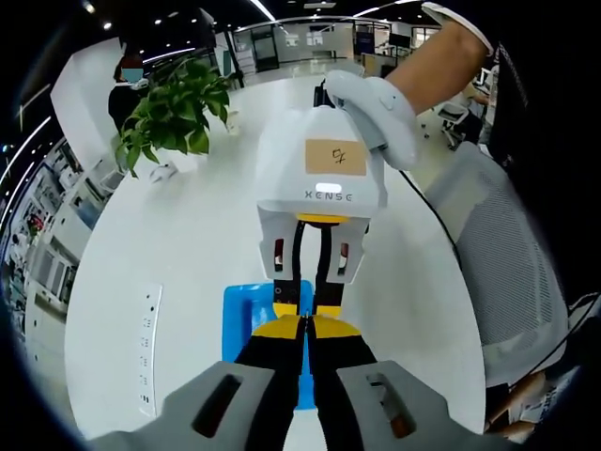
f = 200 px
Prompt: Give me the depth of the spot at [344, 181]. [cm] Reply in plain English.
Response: The distance between the lens and the spot at [344, 181] is 7.9 cm.

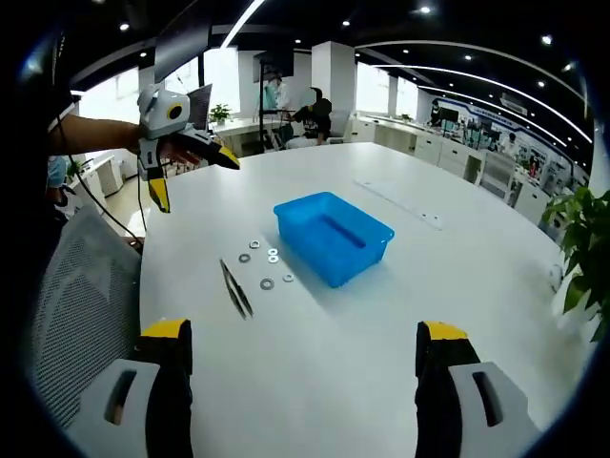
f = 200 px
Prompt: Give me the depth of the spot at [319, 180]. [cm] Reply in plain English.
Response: The distance between the lens and the spot at [319, 180] is 56.7 cm.

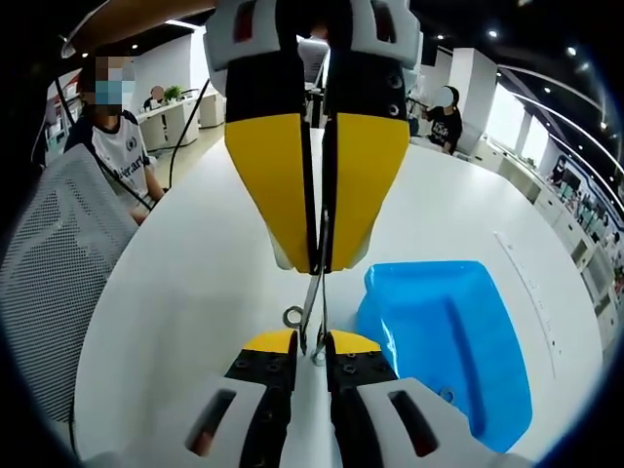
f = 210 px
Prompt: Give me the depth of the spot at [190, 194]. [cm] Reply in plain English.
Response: The distance between the lens and the spot at [190, 194] is 26.5 cm.

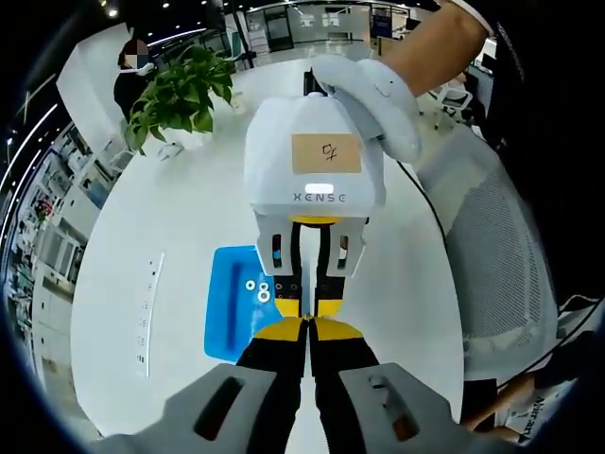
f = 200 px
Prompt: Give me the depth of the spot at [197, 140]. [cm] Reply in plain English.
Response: The distance between the lens and the spot at [197, 140] is 55.1 cm.

